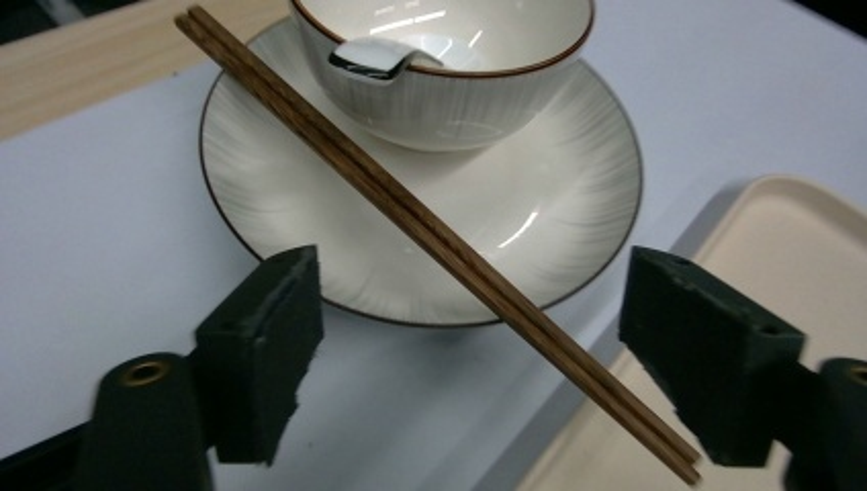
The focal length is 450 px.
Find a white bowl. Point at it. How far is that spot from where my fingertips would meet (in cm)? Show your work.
Where the fingertips would meet: pixel (471, 275), depth ≈ 11.4 cm
White bowl: pixel (461, 86), depth ≈ 13.8 cm
Ahead = object depth − fingertip depth = 13.8 − 11.4 = 2.4 cm
Right of the fingertips ≈ -0.1 cm
Down from the fingertips ≈ -5.7 cm
Total distance = √(ahead² + right² + down²) = √(2.4² + (-0.1)² + (-5.7)²) = 6.2 cm
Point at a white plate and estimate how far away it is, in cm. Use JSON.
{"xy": [573, 193], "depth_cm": 20.1}
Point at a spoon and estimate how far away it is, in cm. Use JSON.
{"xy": [373, 56], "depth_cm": 11.2}
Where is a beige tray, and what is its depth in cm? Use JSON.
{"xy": [798, 224], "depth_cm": 22.4}
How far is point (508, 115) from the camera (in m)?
0.159
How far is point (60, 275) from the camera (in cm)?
16.5
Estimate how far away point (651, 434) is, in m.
0.128
